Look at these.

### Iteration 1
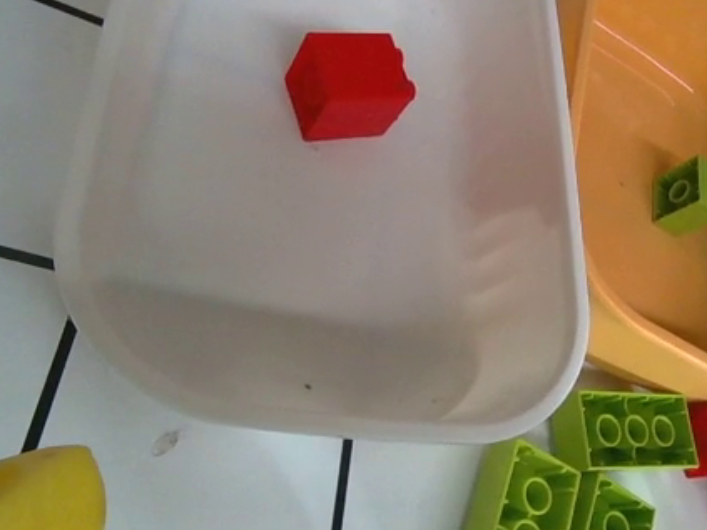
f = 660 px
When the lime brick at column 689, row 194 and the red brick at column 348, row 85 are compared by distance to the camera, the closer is the red brick.
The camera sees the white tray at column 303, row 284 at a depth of twenty-five centimetres.

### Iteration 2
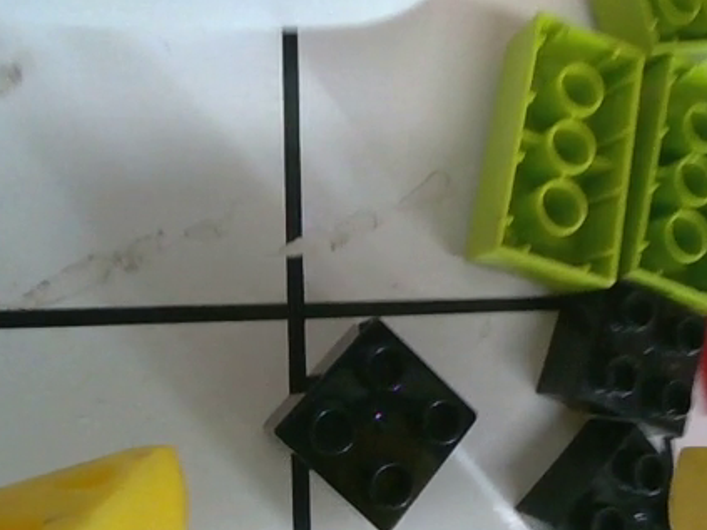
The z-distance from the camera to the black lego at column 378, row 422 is thirteen centimetres.
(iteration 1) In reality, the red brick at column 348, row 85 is five centimetres wide.
